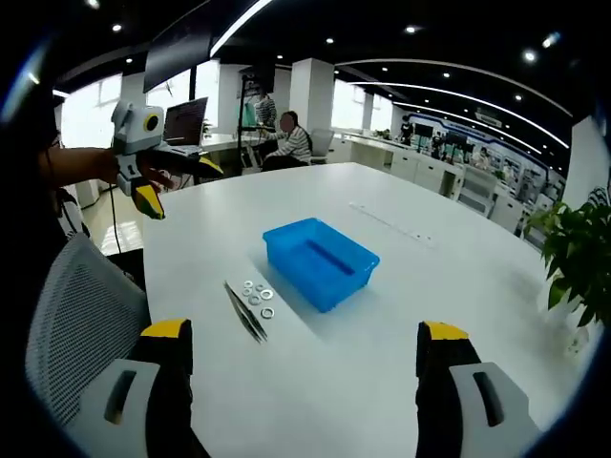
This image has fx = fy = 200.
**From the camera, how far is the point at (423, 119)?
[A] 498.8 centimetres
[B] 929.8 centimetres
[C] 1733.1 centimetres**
A

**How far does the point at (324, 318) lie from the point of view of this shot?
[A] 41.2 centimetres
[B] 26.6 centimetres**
B

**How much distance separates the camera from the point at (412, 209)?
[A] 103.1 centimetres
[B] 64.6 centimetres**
B

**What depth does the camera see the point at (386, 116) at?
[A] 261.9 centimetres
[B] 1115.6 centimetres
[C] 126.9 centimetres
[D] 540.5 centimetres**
D

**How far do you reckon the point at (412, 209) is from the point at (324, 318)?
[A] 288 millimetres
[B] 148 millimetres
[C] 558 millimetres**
C

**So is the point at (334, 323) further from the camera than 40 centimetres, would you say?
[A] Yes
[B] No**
B

